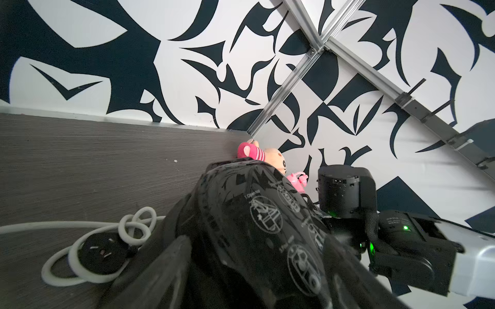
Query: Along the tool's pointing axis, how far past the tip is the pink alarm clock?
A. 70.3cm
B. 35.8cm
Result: B
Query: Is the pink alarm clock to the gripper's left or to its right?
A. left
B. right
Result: B
